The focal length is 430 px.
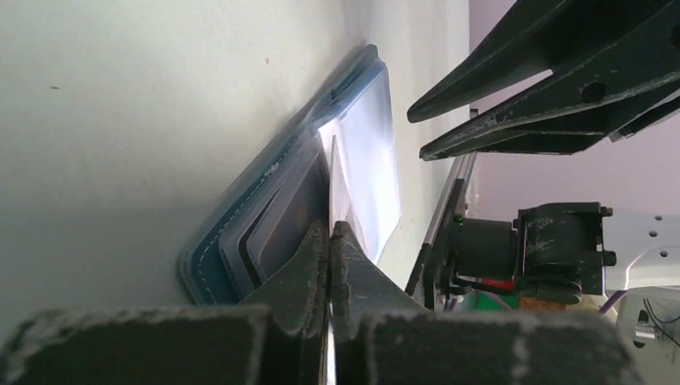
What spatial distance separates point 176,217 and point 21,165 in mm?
39

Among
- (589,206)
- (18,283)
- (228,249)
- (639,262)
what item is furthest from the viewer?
(589,206)

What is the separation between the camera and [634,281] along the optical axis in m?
0.376

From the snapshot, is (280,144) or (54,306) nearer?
(54,306)

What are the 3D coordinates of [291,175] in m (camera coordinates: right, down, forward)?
(-0.016, -0.006, 0.145)

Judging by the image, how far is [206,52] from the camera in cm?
11.2

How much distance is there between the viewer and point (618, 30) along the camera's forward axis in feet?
0.547

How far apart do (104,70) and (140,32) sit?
1.3 centimetres

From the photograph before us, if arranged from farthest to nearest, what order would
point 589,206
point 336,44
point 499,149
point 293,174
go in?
point 589,206 → point 499,149 → point 336,44 → point 293,174

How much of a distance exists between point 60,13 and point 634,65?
165 mm

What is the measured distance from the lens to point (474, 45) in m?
0.649

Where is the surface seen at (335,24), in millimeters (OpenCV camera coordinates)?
(-2, -73, 186)

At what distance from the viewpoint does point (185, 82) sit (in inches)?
4.19

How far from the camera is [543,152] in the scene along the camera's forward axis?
0.214 m

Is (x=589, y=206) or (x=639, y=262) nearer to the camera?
(x=639, y=262)

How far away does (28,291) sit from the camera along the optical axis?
0.076m

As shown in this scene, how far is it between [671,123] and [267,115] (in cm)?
68.8

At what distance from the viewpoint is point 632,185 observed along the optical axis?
0.673m

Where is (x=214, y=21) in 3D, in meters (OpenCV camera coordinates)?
(-0.034, -0.046, 0.114)

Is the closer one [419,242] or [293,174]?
[293,174]

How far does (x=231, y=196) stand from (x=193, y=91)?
0.106ft

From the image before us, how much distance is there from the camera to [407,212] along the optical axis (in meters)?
0.326

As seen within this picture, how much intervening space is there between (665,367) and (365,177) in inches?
40.88
